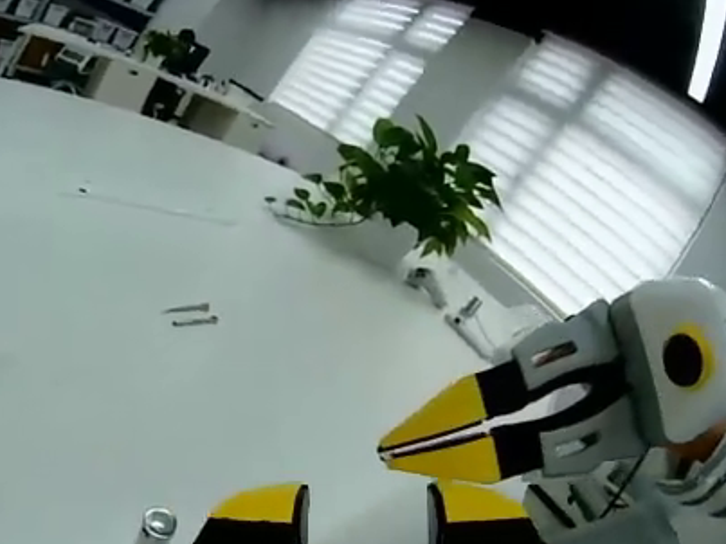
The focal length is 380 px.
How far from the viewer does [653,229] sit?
75.56 inches

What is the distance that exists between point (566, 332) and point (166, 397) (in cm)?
25.0

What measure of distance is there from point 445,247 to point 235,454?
0.893 m

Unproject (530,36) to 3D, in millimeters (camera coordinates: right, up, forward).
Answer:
(1309, 1923, 2423)

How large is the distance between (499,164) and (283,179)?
188.2cm

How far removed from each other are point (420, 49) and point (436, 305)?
9.815 ft

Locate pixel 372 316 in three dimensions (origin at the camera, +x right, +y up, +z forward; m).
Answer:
(0.015, -0.071, 0.614)

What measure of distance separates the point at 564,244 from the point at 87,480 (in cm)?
255.6

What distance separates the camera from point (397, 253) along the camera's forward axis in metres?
0.904

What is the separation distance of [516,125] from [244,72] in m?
3.634

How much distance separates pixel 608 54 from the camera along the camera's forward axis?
206.0 cm

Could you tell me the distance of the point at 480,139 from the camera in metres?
2.622

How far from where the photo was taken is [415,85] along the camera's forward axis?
2993 mm

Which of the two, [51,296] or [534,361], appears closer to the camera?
[534,361]

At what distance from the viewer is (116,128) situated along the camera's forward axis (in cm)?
64.8

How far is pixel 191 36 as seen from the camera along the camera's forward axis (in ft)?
9.612

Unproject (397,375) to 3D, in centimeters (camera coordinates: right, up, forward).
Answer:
(4.5, -13.4, 48.2)

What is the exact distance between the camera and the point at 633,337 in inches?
5.63

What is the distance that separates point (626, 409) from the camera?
0.473 ft

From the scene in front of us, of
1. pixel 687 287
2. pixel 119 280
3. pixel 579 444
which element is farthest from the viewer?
pixel 119 280

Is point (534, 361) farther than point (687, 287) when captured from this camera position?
Yes

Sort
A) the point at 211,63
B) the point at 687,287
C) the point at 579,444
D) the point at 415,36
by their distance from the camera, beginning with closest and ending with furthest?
the point at 687,287
the point at 579,444
the point at 415,36
the point at 211,63
